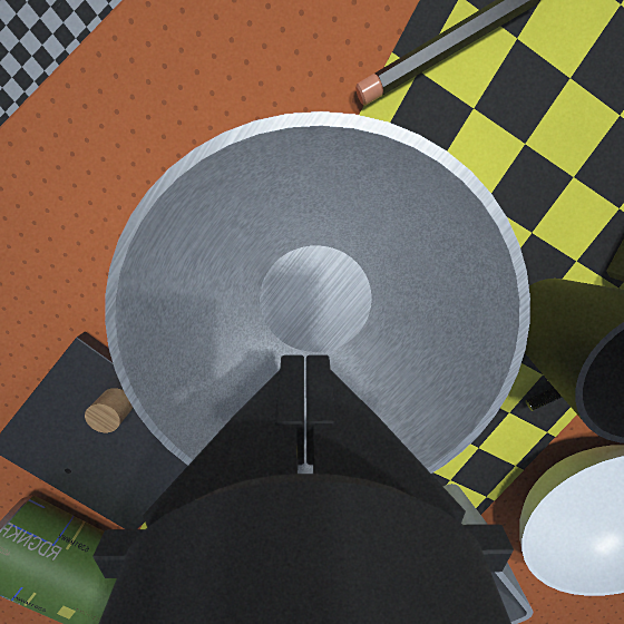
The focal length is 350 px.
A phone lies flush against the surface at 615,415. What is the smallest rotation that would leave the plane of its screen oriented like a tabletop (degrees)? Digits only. 82
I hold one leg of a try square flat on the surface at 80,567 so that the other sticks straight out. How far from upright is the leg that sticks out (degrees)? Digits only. 65
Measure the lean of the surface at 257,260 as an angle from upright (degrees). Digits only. 46
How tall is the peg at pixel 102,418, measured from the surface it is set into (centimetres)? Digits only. 1.7
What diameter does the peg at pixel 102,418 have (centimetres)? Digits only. 2.1
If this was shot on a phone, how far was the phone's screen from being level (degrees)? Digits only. 20
